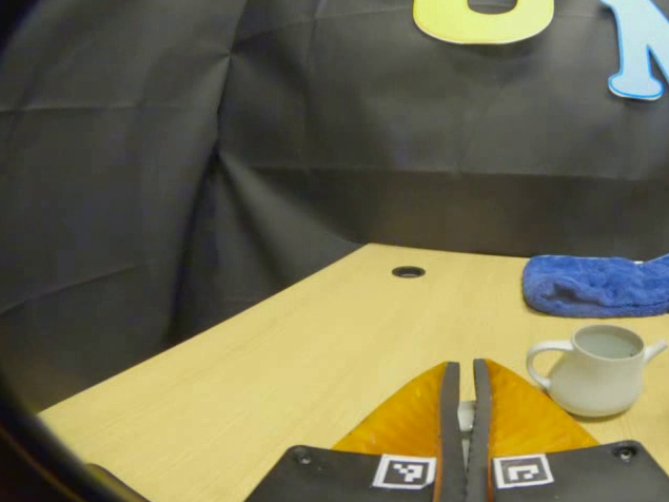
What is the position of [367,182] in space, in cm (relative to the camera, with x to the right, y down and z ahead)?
(6.5, -16.0, 69.2)

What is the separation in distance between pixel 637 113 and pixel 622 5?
0.993 feet

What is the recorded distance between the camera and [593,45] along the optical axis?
15.54 inches

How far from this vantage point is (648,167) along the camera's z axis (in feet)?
1.356

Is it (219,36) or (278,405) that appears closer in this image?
(278,405)

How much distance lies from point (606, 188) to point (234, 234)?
882 millimetres

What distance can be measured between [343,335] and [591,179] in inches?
21.45

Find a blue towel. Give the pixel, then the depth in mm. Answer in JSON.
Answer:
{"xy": [631, 285], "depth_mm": 331}

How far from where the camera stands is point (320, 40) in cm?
63.6

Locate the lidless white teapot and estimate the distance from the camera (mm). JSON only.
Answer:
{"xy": [598, 370], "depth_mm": 177}

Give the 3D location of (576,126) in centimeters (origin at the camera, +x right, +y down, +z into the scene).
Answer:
(43.7, -26.8, 46.6)

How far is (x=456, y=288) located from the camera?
492 millimetres

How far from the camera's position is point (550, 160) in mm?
510

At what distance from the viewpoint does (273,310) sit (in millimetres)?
448

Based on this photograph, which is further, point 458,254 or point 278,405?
point 458,254

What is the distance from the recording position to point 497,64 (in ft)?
1.639

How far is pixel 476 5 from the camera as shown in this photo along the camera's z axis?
47.9cm

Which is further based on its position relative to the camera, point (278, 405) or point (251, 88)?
point (251, 88)

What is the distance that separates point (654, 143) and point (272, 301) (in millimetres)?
758
